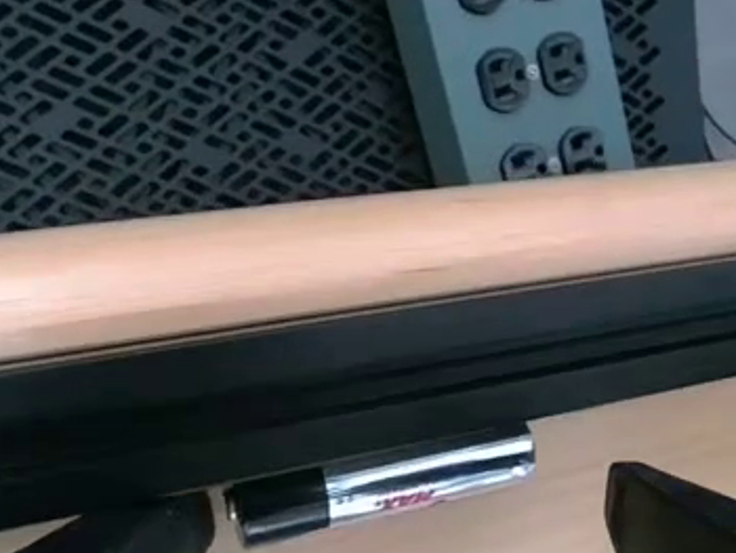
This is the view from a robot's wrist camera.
(1) Sideways and up-down adjustment to point the claw at the power strip (inches)?
Solution: right by 0.9, up by 2.8
(2) left/right distance from the fingertips to the battery
In inches, please.
Solution: left by 0.2
(3) 4 inches forward along the gripper axis — would that still leave it short of the power strip? Answer yes or no.
Solution: No
